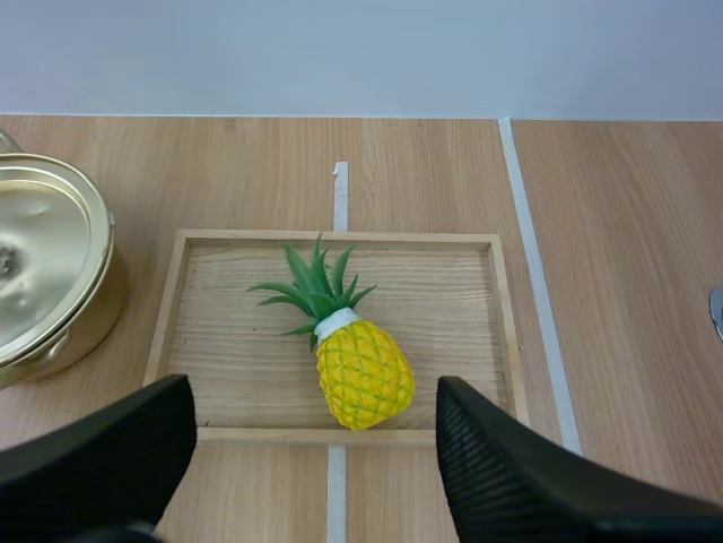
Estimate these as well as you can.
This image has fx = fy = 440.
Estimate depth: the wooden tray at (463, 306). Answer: about 34.7 cm
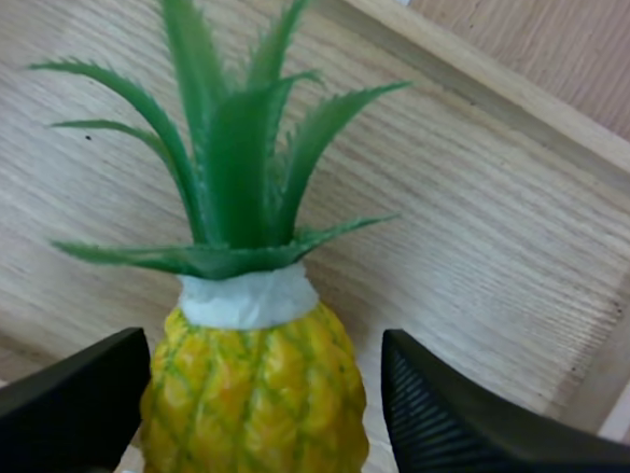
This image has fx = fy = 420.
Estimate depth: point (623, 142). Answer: about 12.6 cm
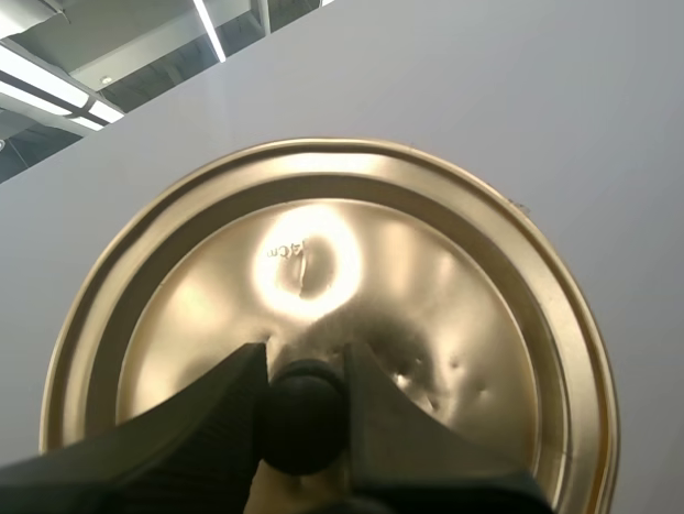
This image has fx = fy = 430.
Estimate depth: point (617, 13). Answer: about 42.3 cm
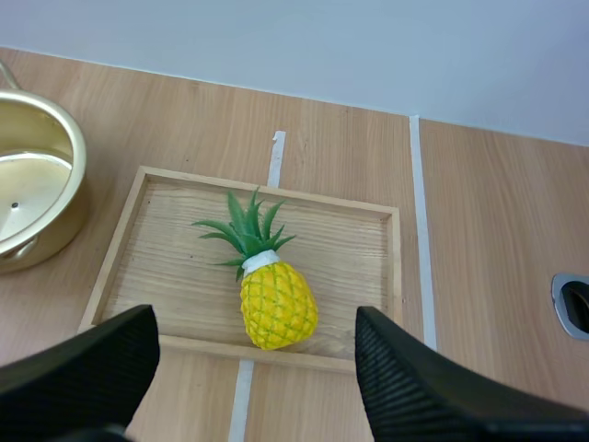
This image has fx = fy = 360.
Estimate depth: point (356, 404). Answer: about 30.1 cm
